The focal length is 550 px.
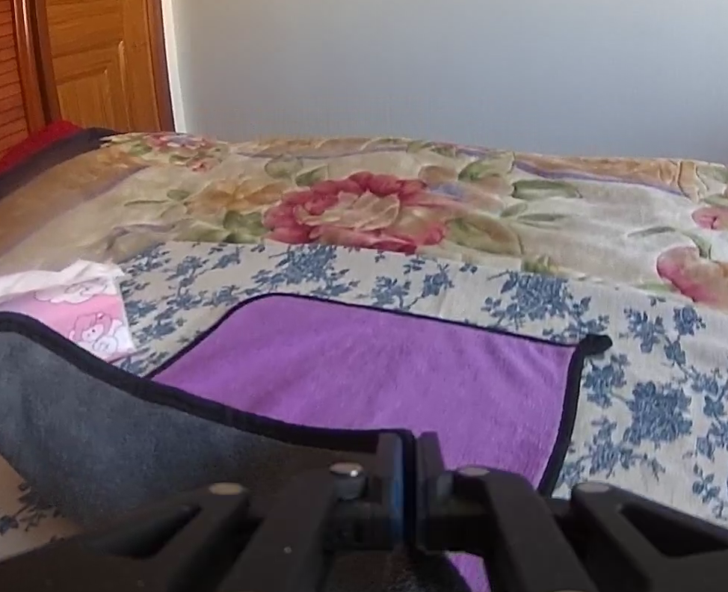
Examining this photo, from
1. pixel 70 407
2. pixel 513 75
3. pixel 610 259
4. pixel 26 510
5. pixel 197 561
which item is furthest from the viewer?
pixel 513 75

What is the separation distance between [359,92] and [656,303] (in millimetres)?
1396

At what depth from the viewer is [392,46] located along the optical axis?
1.516m

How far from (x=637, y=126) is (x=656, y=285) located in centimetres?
107.0

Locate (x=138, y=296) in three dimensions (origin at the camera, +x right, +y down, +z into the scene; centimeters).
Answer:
(-21.2, -0.1, 49.2)

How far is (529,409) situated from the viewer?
12.44 inches

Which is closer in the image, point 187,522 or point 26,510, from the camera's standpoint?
point 187,522

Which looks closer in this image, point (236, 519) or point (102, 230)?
point (236, 519)

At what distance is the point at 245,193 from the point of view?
790 millimetres

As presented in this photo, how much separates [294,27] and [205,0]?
1.235ft

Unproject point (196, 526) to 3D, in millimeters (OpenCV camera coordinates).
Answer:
(-25, 34, 74)

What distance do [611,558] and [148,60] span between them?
2.026 m

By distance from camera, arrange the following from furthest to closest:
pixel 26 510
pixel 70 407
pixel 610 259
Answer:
pixel 610 259
pixel 26 510
pixel 70 407

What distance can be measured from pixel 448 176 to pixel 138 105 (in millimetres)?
1406

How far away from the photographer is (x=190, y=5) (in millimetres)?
1695

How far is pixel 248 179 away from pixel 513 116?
3.053 feet

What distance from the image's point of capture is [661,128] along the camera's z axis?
1304 mm

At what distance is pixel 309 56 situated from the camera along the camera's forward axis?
163.4 cm

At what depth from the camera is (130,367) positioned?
386 millimetres

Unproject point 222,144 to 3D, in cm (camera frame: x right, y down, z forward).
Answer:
(-27.6, -29.1, 102.0)

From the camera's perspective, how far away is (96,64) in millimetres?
1515

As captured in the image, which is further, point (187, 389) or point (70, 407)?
point (187, 389)

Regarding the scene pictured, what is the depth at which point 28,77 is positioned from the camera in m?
0.849
